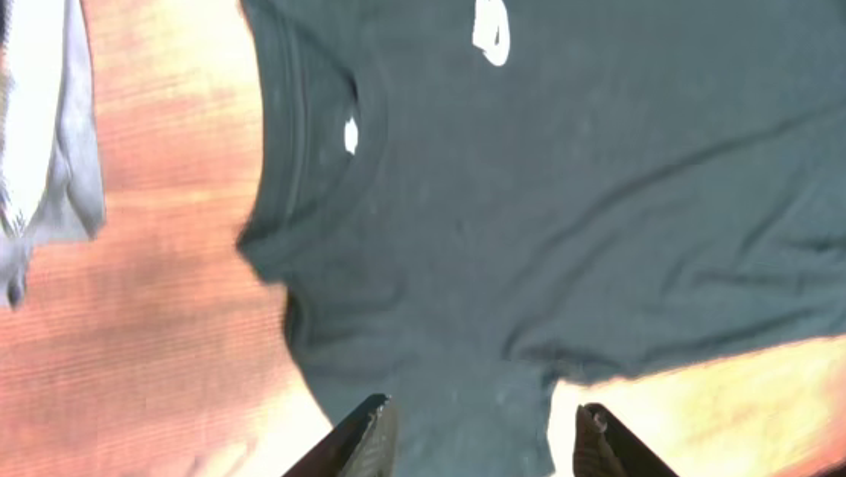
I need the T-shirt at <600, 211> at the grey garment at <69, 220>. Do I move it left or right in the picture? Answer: Left
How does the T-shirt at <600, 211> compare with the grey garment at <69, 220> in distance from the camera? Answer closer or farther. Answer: Farther
